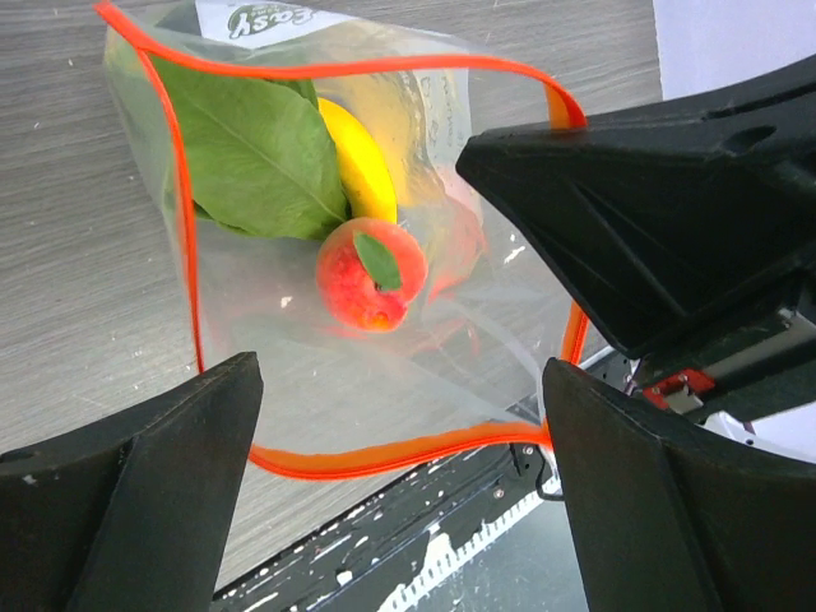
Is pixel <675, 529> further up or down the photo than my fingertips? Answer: Pixel <675, 529> is further down in the photo.
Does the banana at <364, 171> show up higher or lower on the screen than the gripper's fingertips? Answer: In the picture, the banana at <364, 171> appears higher than the gripper's fingertips.
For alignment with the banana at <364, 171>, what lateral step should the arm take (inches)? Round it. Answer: Roughly 1 inch left for the banana at <364, 171>.
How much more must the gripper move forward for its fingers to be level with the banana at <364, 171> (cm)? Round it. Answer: 19 centimeters along the approach axis.
